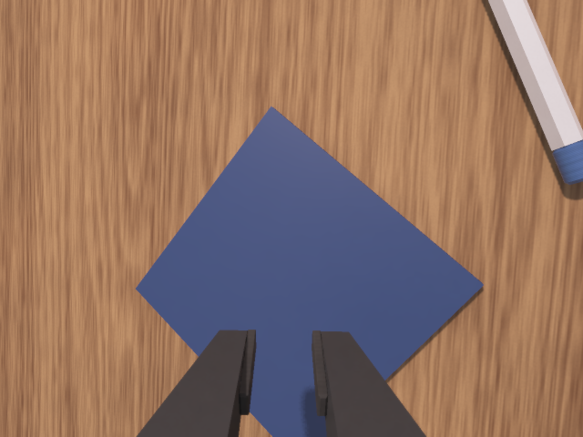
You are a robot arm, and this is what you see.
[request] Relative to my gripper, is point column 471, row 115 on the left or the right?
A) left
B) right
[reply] B
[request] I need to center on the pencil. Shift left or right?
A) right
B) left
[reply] A
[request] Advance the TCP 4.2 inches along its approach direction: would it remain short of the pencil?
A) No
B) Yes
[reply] A
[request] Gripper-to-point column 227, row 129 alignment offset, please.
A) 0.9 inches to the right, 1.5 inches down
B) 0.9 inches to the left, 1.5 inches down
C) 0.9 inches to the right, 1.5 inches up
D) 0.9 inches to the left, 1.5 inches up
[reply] D
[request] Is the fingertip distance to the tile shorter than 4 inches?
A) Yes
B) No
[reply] A
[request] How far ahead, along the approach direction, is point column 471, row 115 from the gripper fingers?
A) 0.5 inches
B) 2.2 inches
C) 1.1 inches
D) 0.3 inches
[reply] B
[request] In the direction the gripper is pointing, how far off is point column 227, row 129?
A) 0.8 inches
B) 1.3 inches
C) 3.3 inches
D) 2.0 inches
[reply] C
